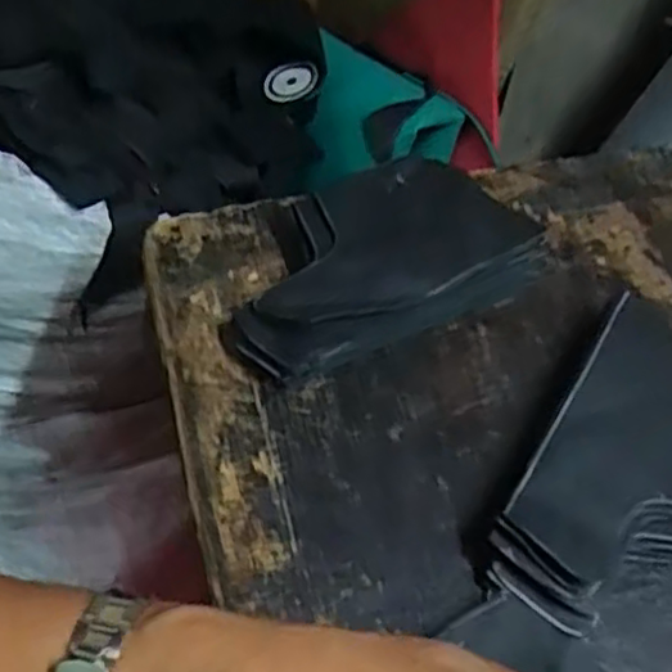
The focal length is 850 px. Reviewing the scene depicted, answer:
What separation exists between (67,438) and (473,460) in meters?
0.453

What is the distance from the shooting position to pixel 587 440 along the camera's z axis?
1.102 ft

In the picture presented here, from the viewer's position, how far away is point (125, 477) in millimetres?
759

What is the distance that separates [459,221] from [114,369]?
1.150 ft

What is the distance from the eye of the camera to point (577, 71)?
2.260ft

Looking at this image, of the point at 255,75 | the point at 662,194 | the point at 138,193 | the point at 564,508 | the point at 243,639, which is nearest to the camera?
the point at 243,639

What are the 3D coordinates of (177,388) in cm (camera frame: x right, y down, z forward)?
(-6.8, 2.3, 36.7)

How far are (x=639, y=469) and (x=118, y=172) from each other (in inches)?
14.14

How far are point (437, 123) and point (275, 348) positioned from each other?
302 mm

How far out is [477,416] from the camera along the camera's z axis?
368 millimetres

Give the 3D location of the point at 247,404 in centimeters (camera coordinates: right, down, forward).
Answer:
(-3.8, 2.9, 36.3)

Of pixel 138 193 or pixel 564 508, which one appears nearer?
pixel 564 508

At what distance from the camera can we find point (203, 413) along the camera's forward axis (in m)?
0.358

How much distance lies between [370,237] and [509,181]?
0.110m

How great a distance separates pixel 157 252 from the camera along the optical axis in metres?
0.410

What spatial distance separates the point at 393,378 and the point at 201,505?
0.330 feet

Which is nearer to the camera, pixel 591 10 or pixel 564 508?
pixel 564 508

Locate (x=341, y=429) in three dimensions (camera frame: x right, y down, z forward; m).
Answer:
(0.002, 0.040, 0.360)

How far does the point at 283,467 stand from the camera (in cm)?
34.7

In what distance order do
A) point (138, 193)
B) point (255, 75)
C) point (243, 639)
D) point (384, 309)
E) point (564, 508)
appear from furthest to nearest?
1. point (255, 75)
2. point (138, 193)
3. point (384, 309)
4. point (564, 508)
5. point (243, 639)

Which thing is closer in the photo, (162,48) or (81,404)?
(162,48)

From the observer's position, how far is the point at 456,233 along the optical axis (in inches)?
15.31

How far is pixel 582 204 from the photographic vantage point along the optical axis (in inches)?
17.60
